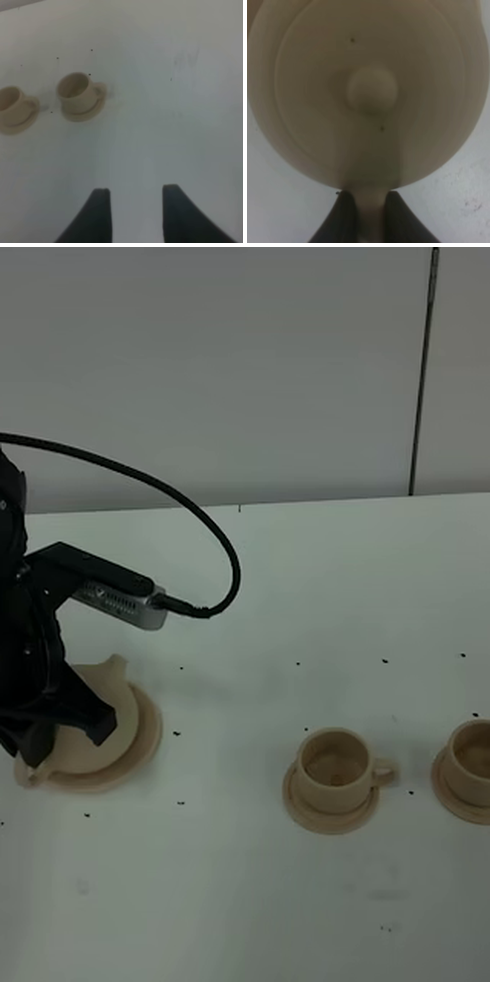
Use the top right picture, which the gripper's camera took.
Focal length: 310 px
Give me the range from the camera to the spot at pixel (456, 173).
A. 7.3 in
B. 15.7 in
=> A
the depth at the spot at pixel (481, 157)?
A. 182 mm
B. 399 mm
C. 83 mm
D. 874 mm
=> A
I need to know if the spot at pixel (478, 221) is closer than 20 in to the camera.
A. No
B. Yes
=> B
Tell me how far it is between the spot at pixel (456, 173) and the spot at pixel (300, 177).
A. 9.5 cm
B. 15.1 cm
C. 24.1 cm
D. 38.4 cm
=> A
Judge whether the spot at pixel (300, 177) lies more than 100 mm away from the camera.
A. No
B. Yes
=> B
